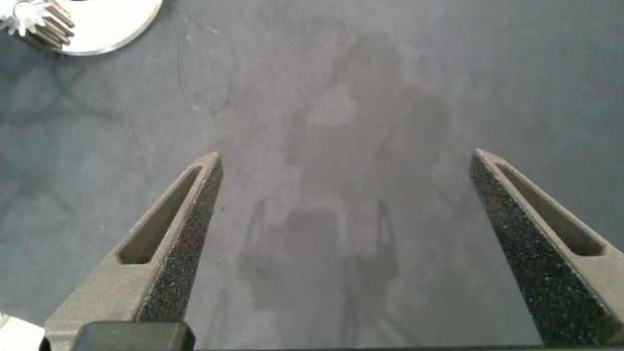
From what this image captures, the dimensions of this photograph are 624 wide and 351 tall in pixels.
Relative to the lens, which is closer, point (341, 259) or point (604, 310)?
point (604, 310)

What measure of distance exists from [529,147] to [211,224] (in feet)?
0.93

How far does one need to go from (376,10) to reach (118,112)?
0.24 m

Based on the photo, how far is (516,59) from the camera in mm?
292

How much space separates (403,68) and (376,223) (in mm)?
138

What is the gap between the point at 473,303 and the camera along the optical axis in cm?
26.9

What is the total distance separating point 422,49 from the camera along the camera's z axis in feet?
0.96

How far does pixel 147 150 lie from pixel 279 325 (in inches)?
7.17

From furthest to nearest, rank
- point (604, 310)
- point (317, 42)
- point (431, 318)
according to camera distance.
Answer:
1. point (317, 42)
2. point (431, 318)
3. point (604, 310)

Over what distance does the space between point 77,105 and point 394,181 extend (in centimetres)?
27.7

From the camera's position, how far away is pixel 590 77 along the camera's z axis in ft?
0.96

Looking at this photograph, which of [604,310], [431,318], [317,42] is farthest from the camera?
[317,42]

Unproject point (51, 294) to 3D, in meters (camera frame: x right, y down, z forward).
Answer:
(-0.209, 0.096, 0.266)

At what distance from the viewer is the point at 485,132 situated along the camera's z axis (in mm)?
285

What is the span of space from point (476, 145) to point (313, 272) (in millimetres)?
180

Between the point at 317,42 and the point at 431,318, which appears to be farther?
the point at 317,42

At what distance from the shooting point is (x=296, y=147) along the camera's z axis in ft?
0.92

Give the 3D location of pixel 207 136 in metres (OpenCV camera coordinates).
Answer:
(-0.088, -0.033, 0.280)

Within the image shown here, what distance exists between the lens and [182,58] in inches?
11.26

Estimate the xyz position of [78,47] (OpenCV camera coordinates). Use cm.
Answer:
(-19.4, -10.7, 27.6)

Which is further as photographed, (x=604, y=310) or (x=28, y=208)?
(x=28, y=208)

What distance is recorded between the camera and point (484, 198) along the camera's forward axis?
0.11 m

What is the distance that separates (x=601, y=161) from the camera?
28.5 cm
